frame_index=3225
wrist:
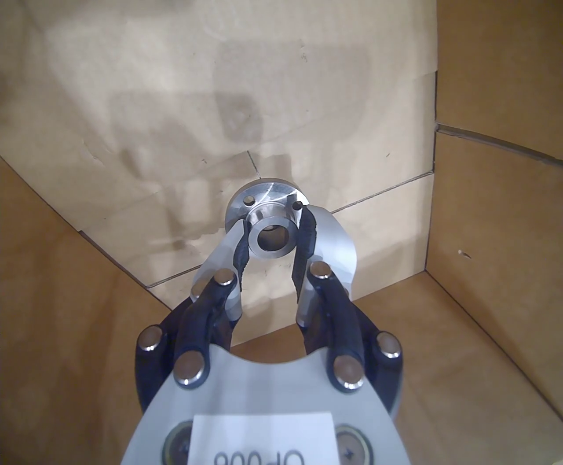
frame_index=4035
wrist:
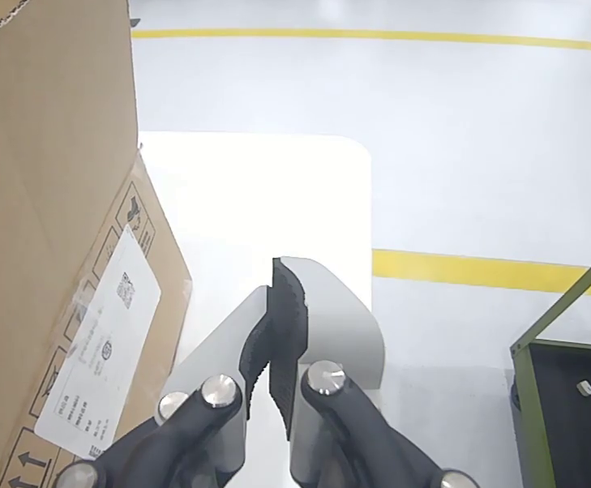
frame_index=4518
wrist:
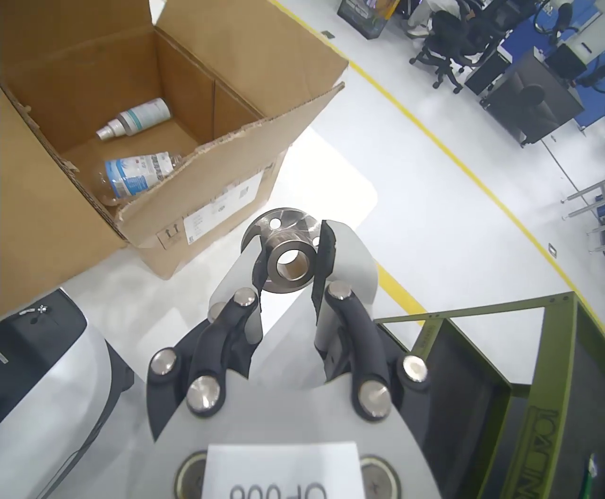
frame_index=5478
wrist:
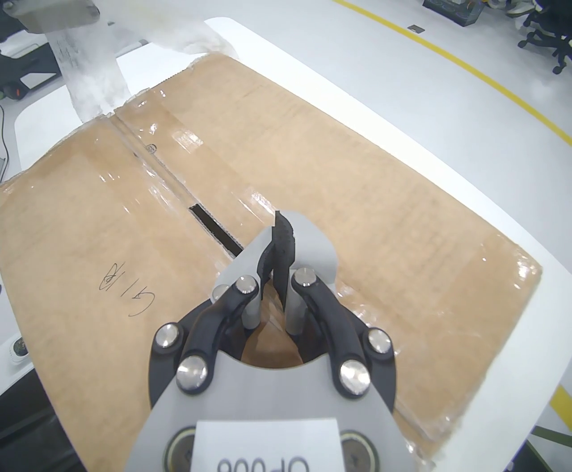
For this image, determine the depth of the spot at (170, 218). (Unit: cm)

13.5 centimeters

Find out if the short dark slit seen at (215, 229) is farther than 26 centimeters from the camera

no

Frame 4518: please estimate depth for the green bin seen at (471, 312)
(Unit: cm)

59.3 centimeters

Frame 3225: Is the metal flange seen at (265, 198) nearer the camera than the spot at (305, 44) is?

no

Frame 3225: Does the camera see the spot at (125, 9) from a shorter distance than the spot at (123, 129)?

yes

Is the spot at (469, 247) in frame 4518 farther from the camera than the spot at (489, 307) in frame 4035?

yes

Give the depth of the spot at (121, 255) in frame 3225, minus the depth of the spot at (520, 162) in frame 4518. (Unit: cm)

-218.0 centimeters

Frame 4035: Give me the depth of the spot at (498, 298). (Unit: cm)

108.0 centimeters

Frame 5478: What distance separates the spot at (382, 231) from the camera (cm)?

12.4 centimeters

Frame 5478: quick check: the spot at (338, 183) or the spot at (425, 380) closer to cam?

the spot at (425, 380)

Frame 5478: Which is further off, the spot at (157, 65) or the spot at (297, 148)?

the spot at (157, 65)

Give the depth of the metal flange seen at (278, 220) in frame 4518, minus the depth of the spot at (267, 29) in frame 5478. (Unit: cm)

-148.2 centimeters

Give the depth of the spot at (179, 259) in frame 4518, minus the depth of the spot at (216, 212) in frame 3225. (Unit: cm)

20.4 centimeters

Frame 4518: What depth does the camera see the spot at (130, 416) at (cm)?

73.2 centimeters

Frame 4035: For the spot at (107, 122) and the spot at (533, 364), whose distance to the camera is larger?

the spot at (533, 364)

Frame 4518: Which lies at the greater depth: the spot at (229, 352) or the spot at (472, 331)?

the spot at (472, 331)

